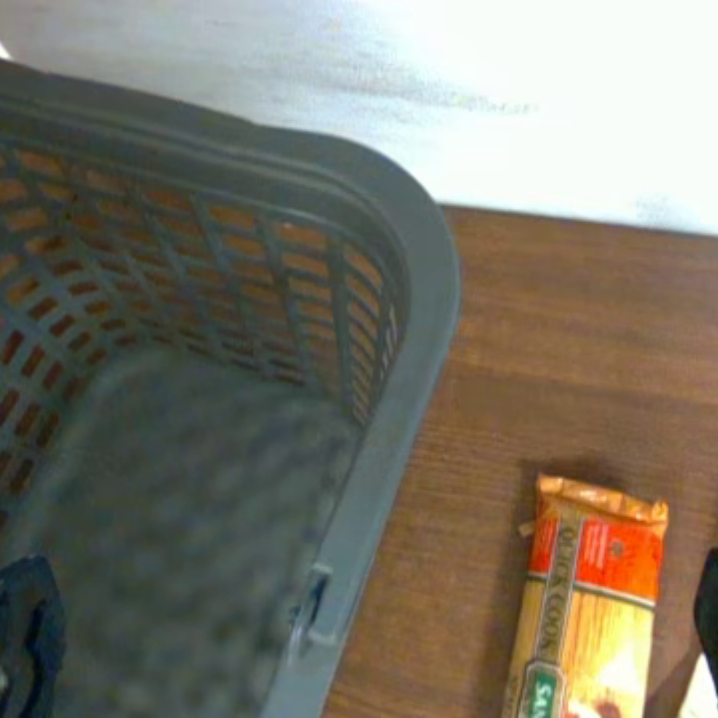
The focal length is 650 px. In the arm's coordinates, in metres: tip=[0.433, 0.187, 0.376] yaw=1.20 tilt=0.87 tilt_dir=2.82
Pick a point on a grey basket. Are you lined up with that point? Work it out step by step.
Grey basket: pixel (98, 290)
Going straight down, the gripper lands at: (417, 631)
Gap right in the image ~ -0.213 m
Gap up in the image ~ 0.213 m
Image right, in the arm's axes = (cos(yaw), sin(yaw)) = (cos(1.20), sin(1.20)) = (0.362, 0.932)
Image up, in the arm's axes = (-sin(yaw), cos(yaw)) = (-0.932, 0.362)
Move = gap right * image right + gap up * image up = -0.213 * (0.362, 0.932) + 0.213 * (-0.932, 0.362) = (-0.276, -0.121) m
Goal = tip + move = (0.433, 0.187) + (-0.276, -0.121) = (0.157, 0.066) m
Length of the move = sqrt((-0.276)**2 + (-0.121)**2) = 0.301 m
Lined up (within 0.02 m)? 0.301 >= 0.02, so no
